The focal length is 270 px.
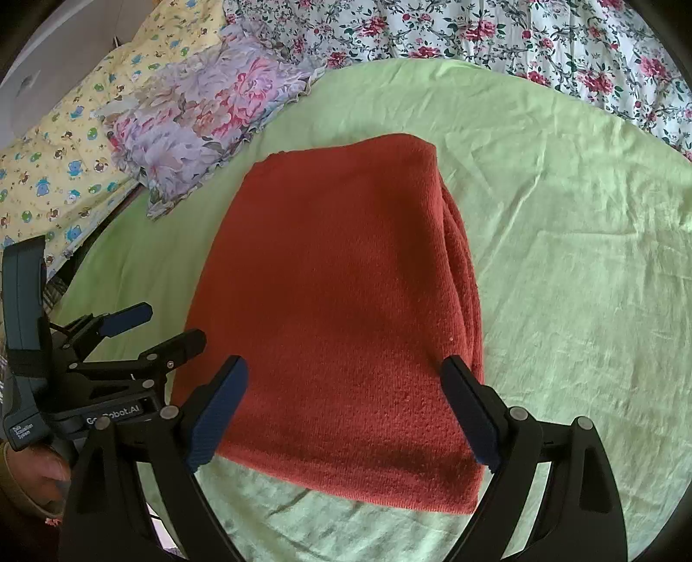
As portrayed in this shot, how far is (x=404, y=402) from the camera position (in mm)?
127

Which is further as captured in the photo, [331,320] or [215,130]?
[215,130]

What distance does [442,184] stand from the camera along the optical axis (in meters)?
0.197

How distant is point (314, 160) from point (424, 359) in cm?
21.0

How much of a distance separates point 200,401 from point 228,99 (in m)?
0.464

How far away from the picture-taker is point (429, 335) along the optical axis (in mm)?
136

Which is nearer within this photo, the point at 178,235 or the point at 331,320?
the point at 331,320

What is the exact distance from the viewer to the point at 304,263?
188mm

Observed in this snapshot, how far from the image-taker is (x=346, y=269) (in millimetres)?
173

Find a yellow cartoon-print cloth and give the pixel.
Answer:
(56, 173)

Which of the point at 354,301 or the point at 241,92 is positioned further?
the point at 241,92

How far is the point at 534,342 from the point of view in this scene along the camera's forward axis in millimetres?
146

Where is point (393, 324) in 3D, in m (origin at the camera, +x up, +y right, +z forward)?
(-0.021, 0.028, 0.146)

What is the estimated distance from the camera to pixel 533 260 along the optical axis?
0.169 m

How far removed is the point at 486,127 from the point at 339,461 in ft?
1.114

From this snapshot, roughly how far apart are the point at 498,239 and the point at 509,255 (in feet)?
0.054

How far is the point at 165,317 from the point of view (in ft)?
0.784

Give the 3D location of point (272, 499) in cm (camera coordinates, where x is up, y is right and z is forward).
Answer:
(-15.7, -5.3, 14.7)
